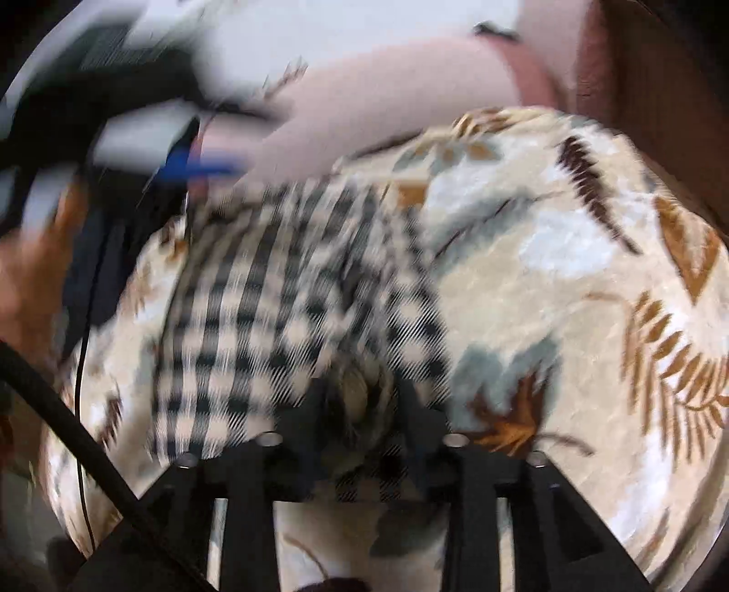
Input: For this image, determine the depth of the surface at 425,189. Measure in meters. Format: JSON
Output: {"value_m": 0.312}
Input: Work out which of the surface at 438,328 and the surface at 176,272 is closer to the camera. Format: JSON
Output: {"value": "surface at 438,328"}
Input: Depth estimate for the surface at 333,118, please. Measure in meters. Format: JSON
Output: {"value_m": 0.398}
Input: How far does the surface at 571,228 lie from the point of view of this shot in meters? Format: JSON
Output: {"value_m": 0.206}
